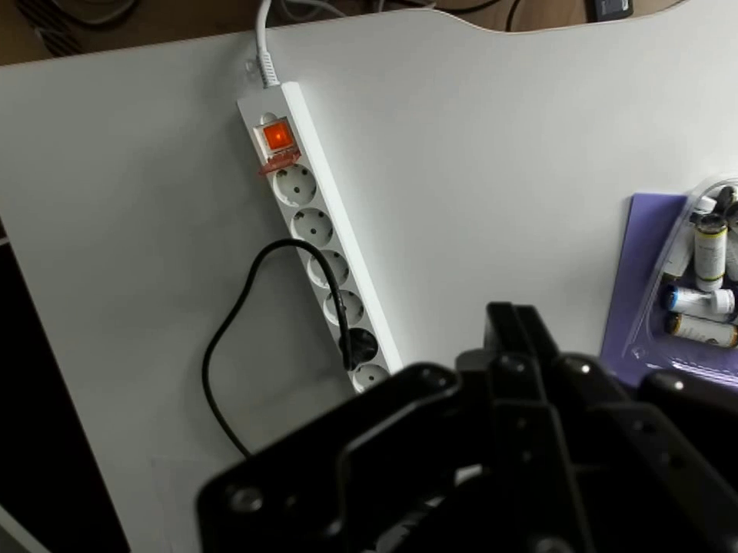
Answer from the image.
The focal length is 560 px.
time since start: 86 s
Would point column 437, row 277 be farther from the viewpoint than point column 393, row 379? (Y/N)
Y

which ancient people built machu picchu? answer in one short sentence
the inca built machu picchu.

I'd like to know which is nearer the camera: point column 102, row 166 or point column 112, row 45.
Point column 102, row 166, I think.

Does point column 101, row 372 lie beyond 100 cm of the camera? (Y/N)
N

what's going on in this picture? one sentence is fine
a black gripper hovers over a white table with a power strip that has a black plug in it, and a clear container of small bottles sits off to the right.

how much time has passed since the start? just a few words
86 seconds

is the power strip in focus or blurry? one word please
focused

